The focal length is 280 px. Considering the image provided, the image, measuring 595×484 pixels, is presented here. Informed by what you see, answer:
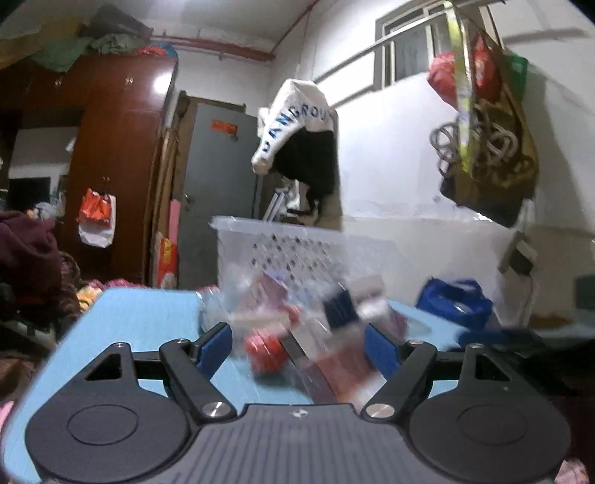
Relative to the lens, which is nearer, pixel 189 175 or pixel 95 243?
pixel 95 243

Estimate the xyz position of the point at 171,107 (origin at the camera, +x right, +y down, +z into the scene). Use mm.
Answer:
(-1338, -1674, 2384)

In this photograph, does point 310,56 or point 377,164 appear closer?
point 377,164

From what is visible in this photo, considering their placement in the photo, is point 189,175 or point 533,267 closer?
point 533,267

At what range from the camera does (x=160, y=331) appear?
274 millimetres

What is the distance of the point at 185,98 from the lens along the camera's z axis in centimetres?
242.5

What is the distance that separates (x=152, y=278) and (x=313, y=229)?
94.12 inches

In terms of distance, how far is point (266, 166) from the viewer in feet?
4.27

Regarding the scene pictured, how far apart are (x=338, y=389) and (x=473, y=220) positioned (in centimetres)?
84.9

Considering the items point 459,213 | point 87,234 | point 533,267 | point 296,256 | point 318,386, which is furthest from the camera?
point 87,234

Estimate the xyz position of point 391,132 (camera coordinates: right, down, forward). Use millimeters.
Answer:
(436, -608, 1122)

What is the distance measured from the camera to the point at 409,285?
102.9cm

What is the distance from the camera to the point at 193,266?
2631 millimetres

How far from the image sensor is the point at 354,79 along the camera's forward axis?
135.6 cm

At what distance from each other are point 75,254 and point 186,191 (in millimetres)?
1234

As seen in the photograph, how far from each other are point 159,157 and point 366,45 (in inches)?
81.09

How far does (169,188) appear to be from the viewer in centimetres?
243.3

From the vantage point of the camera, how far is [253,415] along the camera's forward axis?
0.06 m

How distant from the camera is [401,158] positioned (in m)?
1.08

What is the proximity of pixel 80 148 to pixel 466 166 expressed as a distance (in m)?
2.64

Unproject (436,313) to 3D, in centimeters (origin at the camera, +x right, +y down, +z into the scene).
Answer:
(41.7, 14.8, 75.0)

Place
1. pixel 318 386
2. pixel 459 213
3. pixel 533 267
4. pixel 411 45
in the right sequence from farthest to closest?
pixel 411 45
pixel 459 213
pixel 533 267
pixel 318 386

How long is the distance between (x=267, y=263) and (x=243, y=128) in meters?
2.71
